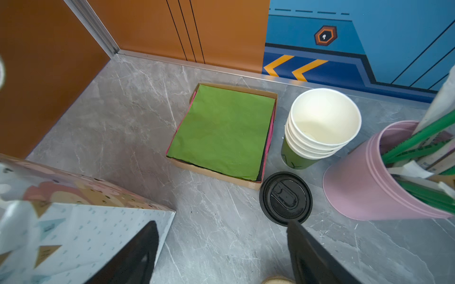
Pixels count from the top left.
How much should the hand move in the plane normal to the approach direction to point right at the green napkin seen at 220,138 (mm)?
Left by 8 mm, then down by 73 mm
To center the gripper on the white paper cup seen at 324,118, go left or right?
Right
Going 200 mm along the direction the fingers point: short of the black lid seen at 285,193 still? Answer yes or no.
No
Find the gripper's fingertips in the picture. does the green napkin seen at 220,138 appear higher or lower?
Higher
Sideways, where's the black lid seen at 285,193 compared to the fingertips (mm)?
Right by 111 mm
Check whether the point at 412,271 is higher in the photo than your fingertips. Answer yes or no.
No
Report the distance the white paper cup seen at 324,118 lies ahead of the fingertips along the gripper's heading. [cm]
Approximately 19.4 cm
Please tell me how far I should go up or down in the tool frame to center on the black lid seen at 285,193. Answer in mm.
Down by 123 mm
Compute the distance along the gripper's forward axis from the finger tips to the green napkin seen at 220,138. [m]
Approximately 0.261 m
